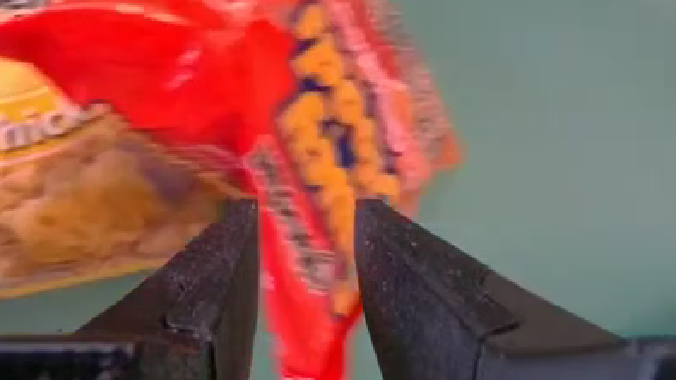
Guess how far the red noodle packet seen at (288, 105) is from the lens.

Approximately 0.142 m

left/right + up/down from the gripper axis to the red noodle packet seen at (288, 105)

Left: 0.002 m; up: 0.012 m

